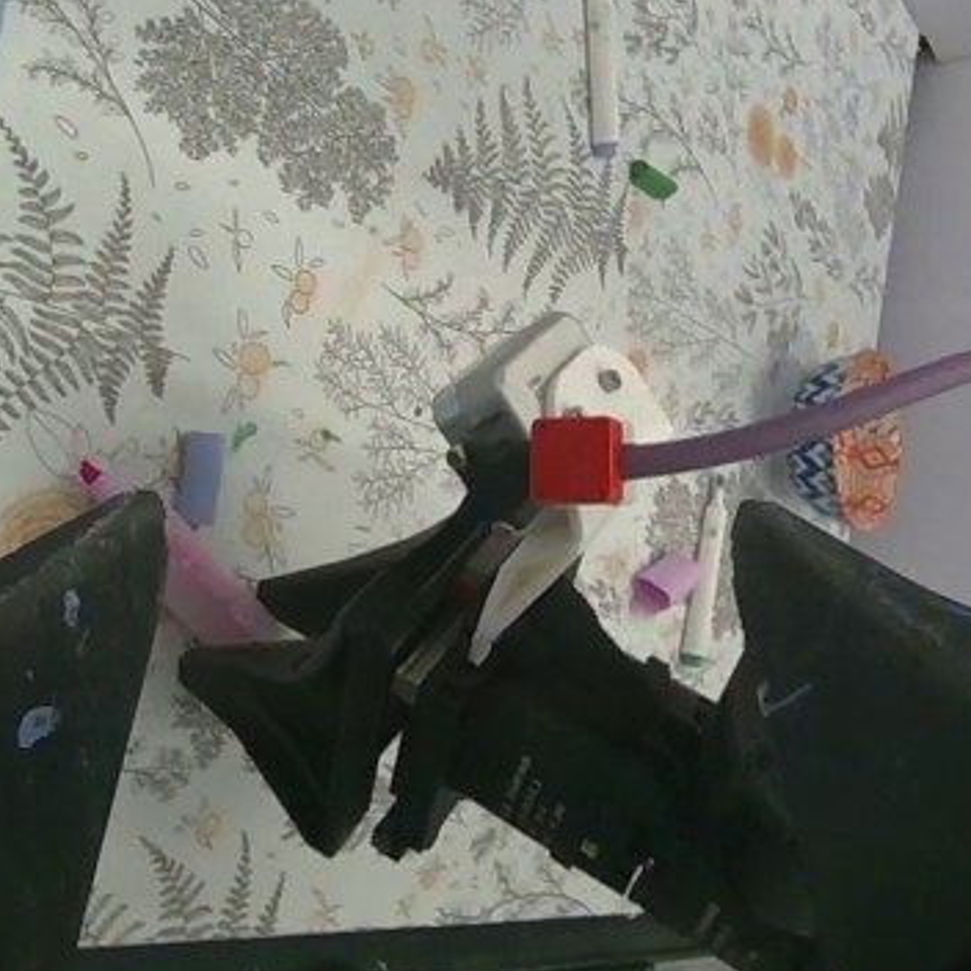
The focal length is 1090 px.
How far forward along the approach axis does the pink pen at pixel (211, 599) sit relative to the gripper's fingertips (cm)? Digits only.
9.2

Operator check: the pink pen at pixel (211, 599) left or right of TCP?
left

